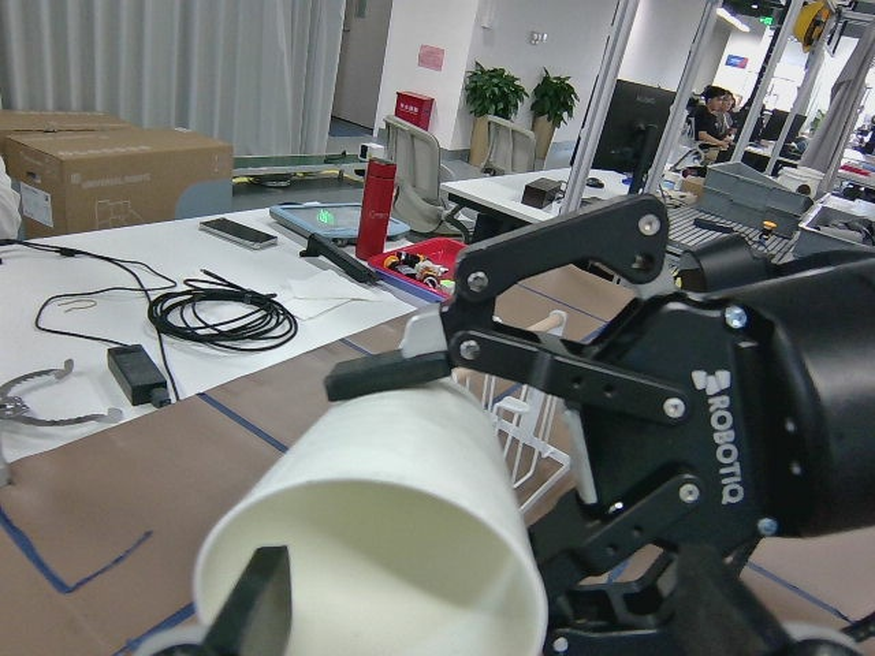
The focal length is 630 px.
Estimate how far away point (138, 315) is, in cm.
101.2
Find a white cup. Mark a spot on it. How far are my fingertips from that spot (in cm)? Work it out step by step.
Where the fingertips would meet: pixel (490, 557), depth ≈ 16.0 cm
White cup: pixel (390, 504), depth ≈ 15.7 cm
Ahead = object depth - fingertip depth = 15.7 - 16.0 = -0.3 cm
Right of the fingertips ≈ -2.5 cm
Down from the fingertips ≈ -1.4 cm
Straight-line distance = √(ahead² + right² + down²) = √((-0.3)² + (-2.5)² + (-1.4)²) = 2.9 cm
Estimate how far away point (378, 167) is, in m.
1.339
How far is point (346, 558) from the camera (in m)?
0.159
